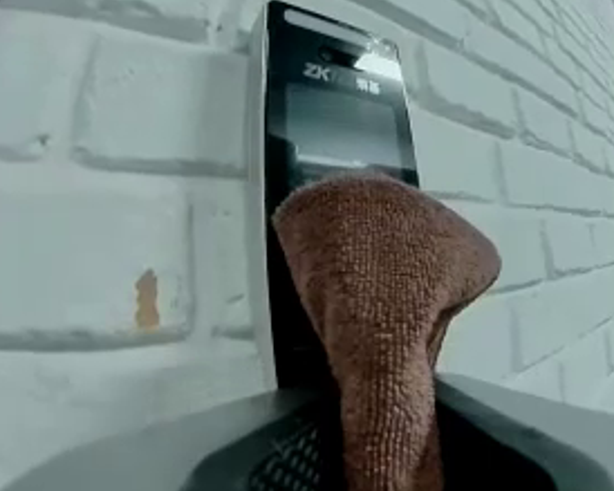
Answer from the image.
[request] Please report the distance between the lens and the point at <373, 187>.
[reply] 9.5 cm
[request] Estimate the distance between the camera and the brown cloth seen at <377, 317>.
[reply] 8.2 cm
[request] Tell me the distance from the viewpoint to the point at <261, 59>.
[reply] 12.5 cm
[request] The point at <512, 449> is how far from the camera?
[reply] 5.7 cm
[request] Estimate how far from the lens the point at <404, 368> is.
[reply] 7.6 cm
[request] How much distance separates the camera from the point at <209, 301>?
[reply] 12.8 cm
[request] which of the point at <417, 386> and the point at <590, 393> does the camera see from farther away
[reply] the point at <590, 393>
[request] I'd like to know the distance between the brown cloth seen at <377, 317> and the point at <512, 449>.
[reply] 4.3 cm
